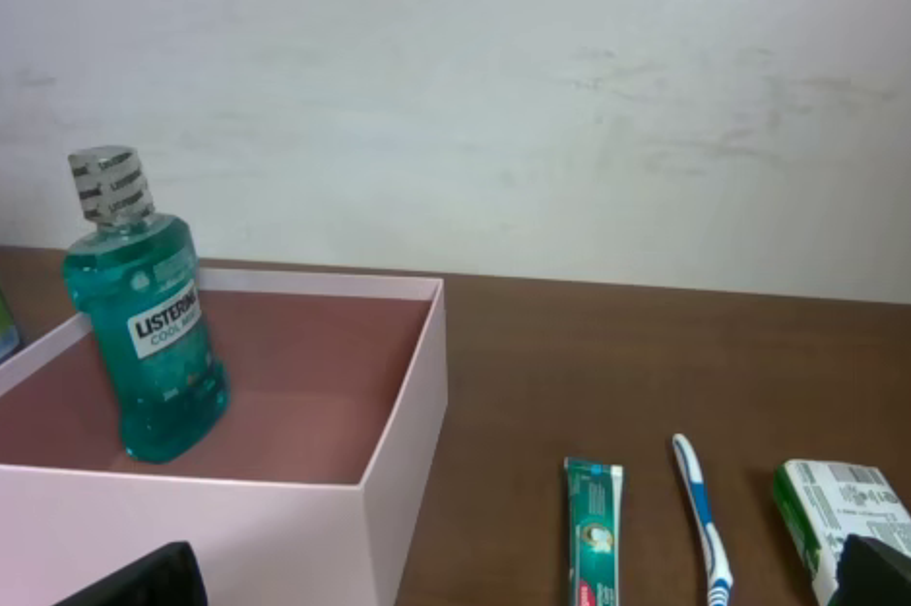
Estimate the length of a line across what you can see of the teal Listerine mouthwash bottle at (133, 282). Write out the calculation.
Physical span ≈ 17.6 cm
Edge pixels: (100, 148), (177, 454)
Span in pixels = √((177 − 100)² + (454 − 148)²) = 316 px
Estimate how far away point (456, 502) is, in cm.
35.4
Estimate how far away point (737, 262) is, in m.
0.60
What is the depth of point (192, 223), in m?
0.66
